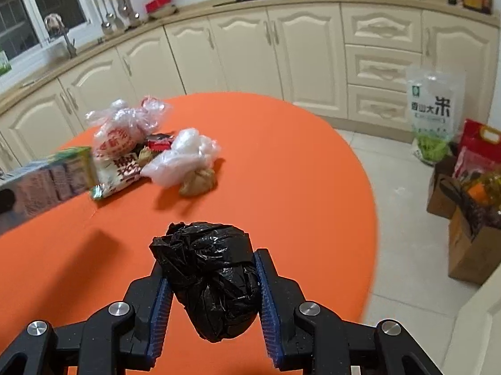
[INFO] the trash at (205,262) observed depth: 103 millimeters
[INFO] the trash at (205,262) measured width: 34 millimeters
